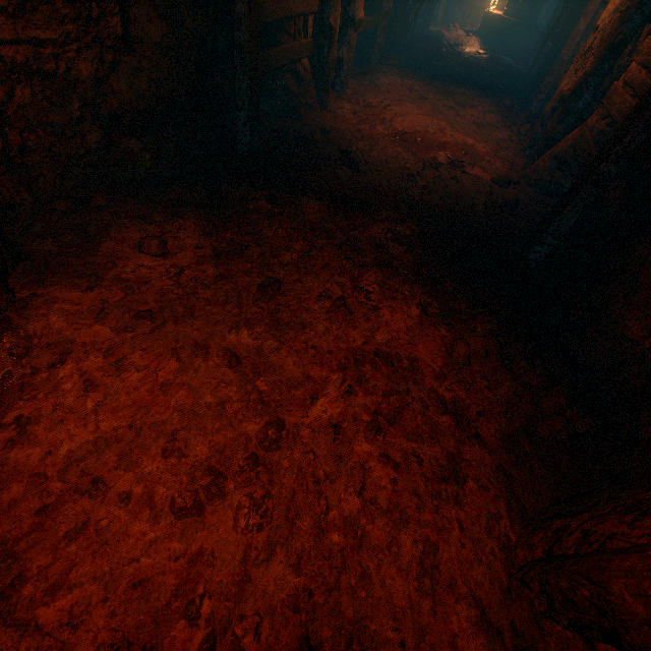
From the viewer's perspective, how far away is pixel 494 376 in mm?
2910

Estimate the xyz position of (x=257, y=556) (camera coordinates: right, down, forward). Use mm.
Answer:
(-386, 1321, 1857)

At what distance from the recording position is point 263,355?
2.71 m

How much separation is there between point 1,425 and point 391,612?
8.62 ft

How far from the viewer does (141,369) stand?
240cm

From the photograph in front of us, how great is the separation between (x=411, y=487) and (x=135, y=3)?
4.79 metres

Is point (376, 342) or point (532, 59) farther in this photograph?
point (532, 59)

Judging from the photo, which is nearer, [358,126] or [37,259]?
[37,259]

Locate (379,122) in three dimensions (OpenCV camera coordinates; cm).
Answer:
(105, -391, 627)

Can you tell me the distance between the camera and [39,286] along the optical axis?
256 cm

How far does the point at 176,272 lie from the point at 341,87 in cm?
624

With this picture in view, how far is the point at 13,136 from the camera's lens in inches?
107

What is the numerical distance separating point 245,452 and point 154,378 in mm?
873

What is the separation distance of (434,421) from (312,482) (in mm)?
1080

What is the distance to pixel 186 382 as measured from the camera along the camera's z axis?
7.98ft

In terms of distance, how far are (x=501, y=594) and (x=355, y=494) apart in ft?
3.21

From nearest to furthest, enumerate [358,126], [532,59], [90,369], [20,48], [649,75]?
[90,369]
[20,48]
[649,75]
[358,126]
[532,59]

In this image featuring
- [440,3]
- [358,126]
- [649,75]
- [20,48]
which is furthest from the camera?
[440,3]

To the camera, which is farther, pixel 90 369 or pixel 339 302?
pixel 339 302

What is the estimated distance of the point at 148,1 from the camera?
10.3ft

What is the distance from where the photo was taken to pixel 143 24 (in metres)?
3.19

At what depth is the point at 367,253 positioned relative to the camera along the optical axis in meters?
3.50

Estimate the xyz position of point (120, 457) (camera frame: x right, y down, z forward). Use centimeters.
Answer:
(-132, 85, 210)
